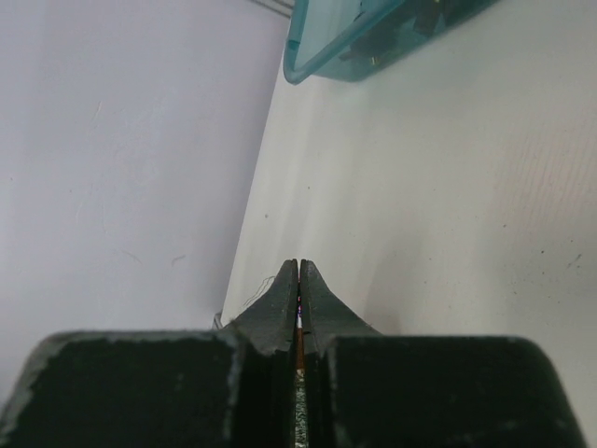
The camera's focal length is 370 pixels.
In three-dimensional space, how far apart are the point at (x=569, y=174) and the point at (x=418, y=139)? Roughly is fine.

146 mm

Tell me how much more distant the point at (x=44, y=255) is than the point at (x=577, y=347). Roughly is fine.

542 mm

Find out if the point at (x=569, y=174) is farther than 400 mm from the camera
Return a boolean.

false

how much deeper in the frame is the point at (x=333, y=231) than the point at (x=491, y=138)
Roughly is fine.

183 mm

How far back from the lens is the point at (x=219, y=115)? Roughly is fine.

814 mm

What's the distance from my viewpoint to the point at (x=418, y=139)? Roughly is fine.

337 mm

